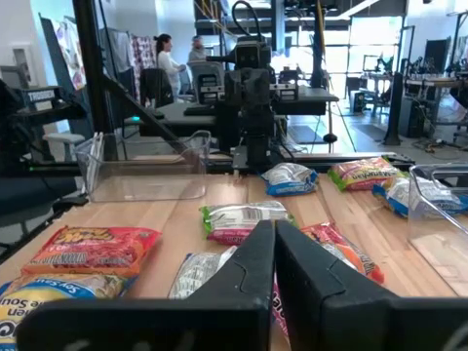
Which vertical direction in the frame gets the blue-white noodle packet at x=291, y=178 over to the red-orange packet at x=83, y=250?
Down

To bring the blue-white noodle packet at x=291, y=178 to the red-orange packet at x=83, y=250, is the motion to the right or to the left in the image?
Left

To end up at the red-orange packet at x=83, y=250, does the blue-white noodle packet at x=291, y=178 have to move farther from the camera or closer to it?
Closer

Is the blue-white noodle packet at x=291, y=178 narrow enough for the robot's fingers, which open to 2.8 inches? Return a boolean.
False

